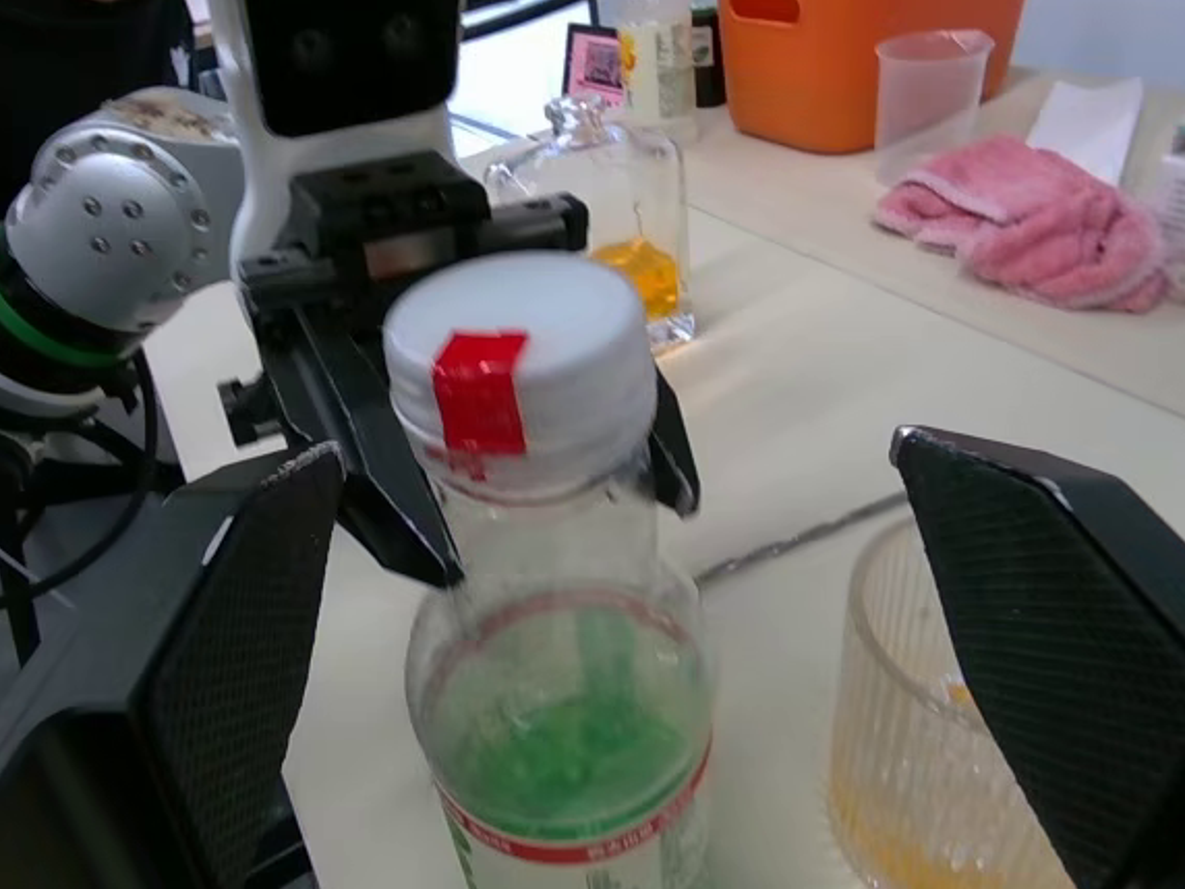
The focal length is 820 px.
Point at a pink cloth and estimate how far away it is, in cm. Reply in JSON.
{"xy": [1043, 231], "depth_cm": 44.3}
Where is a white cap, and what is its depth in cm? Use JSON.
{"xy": [545, 376], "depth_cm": 9.5}
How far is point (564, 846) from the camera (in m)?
0.146
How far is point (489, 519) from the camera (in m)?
0.112
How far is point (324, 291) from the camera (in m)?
0.162
